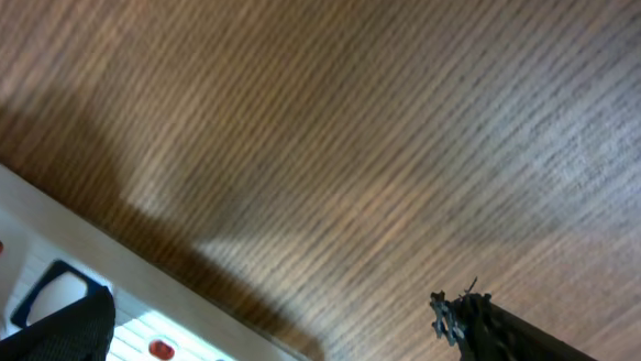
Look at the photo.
fingertip-to-small red light @ 161,349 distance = 4 centimetres.
